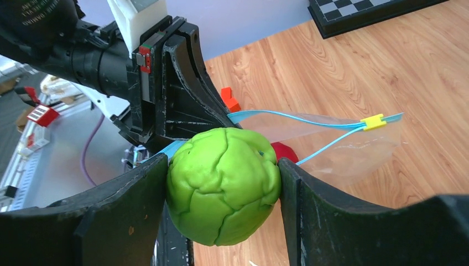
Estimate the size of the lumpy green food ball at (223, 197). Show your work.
Real size ≈ 6.1 cm
Edges: (222, 128), (225, 245)
Size in the image = √((225 − 222)² + (245 − 128)²) = 117 px
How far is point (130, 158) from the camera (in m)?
0.587
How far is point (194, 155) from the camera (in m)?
0.121
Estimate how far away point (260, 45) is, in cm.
66.8
